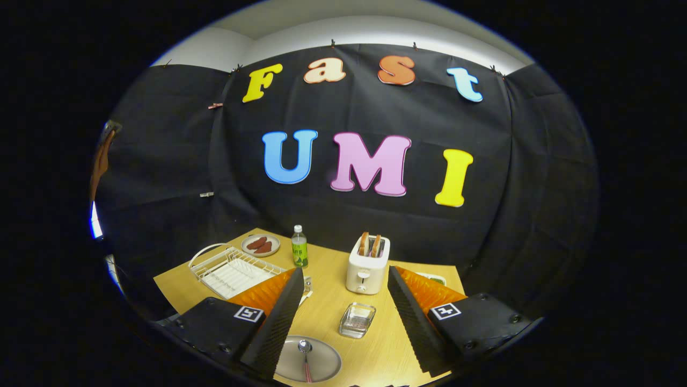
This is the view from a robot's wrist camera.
- the counter near column 333, row 301 depth (from camera): 472mm
- depth order the point at column 229, row 233 vs the point at column 362, row 139 - farther: the point at column 229, row 233
- the point at column 314, row 230 behind the point at column 370, row 324 (depth): 560mm
- the point at column 477, row 213 z-depth: 712mm
- line length the point at column 275, row 242 to the counter near column 333, row 301: 475mm
- the point at column 313, row 272 distance from viewpoint: 620mm
- the point at column 275, row 242 range from camera: 802mm
- line length the point at column 314, row 230 to the point at column 370, row 324: 637mm
